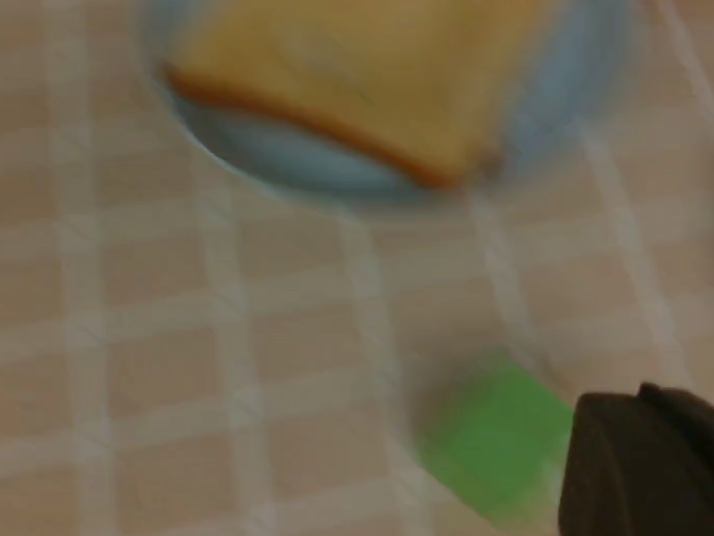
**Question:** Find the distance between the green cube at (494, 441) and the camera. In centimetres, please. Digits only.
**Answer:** 28.8

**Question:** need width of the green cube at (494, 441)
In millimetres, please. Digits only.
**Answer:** 37

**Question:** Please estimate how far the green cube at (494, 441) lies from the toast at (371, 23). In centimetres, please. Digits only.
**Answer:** 17.6

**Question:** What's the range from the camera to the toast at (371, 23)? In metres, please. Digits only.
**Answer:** 0.378

